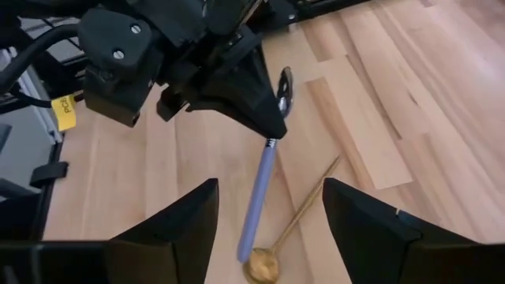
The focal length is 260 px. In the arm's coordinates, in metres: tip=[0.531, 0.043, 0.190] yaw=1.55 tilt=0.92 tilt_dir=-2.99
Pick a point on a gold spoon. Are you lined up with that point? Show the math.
Gold spoon: pixel (278, 244)
Where the gripper would land if lowered vertically: (300, 252)
Gap right in the image ≈ -0.023 m
Gap up in the image ≈ 0.008 m
Image right, in the arm's axes = (cos(yaw), sin(yaw)) = (cos(1.55), sin(1.55)) = (0.021, 1.000)
Image up, in the arm's axes = (-sin(yaw), cos(yaw)) = (-1.000, 0.021)
Move = gap right × image right + gap up × image up = -0.023 × (0.021, 1.000) + 0.008 × (-1.000, 0.021) = (-0.008, -0.023) m
Goal = tip + move = (0.531, 0.043) + (-0.008, -0.023) = (0.523, 0.020) m
Length of the move = √((-0.008)² + (-0.023)²) = 0.024 m
Lined up (within 0.02 m)? 0.024 ≥ 0.02, so no
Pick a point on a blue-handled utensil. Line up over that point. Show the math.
Blue-handled utensil: pixel (258, 194)
Where the gripper would land if lowered vertically: (300, 252)
Gap right in the image ≈ -0.021 m
Gap up in the image ≈ 0.024 m
Image right, in the arm's axes = (cos(yaw), sin(yaw)) = (cos(1.55), sin(1.55)) = (0.021, 1.000)
Image up, in the arm's axes = (-sin(yaw), cos(yaw)) = (-1.000, 0.021)
Move = gap right × image right + gap up × image up = -0.021 × (0.021, 1.000) + 0.024 × (-1.000, 0.021) = (-0.024, -0.020) m
Goal = tip + move = (0.531, 0.043) + (-0.024, -0.020) = (0.507, 0.023) m
Length of the move = √((-0.024)² + (-0.020)²) = 0.031 m
Lined up to begin with (within 0.02 m)? 0.031 ≥ 0.02, so no
